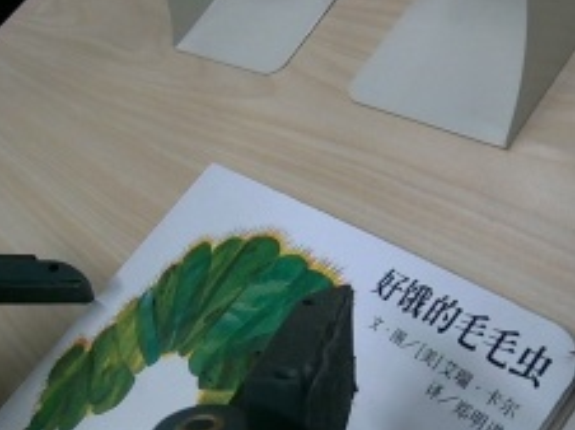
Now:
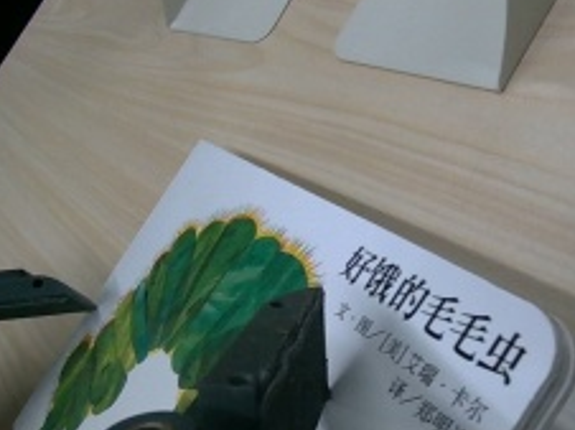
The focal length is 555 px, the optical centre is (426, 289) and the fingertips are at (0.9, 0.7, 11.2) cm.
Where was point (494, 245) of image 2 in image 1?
[499, 280]
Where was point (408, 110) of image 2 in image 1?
[420, 155]
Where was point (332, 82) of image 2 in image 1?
[345, 121]
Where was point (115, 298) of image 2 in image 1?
[118, 302]
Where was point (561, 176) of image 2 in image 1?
[558, 226]
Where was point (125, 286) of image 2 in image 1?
[129, 291]
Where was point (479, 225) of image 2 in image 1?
[485, 261]
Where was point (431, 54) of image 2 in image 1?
[443, 108]
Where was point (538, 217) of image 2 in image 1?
[538, 259]
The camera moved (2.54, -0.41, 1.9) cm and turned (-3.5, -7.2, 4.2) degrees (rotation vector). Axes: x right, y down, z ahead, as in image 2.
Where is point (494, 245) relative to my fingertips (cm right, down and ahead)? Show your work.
In image 1: (499, 280)
Lens distortion: small
Corrected for the turn = (499, 280) rotated by (3.5, 7.2, -4.2) degrees = (570, 237)
Disparity in x = 570 − 494 = 76 px
Pixels from centre = 570 − 426 = 144 px
Depth = (focal length × move right − pixels from centre × move ahead) / disparity = (555 × 2.54 − 144 × 1.9) / 76 = (1409.7 − 273.6) / 76 = 1136.1 / 76 = 14.9 cm
Right of the camera = (x − centre x) × depth / focal length = (494 − 426) × 14.9 / 555 = 1.8 cm
Down from the camera = (y − centre y) × depth / focal length = (245 − 289) × 14.9 / 555 = -1.2 cm
Offset = (right, down, depth) − fingertips = (1.8, -1.2, 14.9) − (0.9, 0.7, 11.2) = (0.9, -1.9, 3.7) cm
Between the fingers? no
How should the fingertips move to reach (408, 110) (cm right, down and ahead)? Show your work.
In image 1: (420, 155)
Lens distortion: small
Corrected for the turn = (420, 155) rotated by (3.5, 7.2, -4.2) degrees = (479, 116)
Disparity in x = 479 − 408 = 71 px
Pixels from centre = 479 − 426 = 53 px
Depth = (focal length × move right − pixels from centre × move ahead) / disparity = (555 × 2.54 − 53 × 1.9) / 71 = (1409.7 − 100.7) / 71 = 1309 / 71 = 18.4 cm
Right of the camera = (x − centre x) × depth / focal length = (408 − 426) × 18.4 / 555 = -0.6 cm
Down from the camera = (y − centre y) × depth / focal length = (110 − 289) × 18.4 / 555 = -5.9 cm
Offset = (right, down, depth) − fingertips = (-0.6, -5.9, 18.4) − (0.9, 0.7, 11.2) = (-1.5, -6.6, 7.2) cm
Between the fingers? no
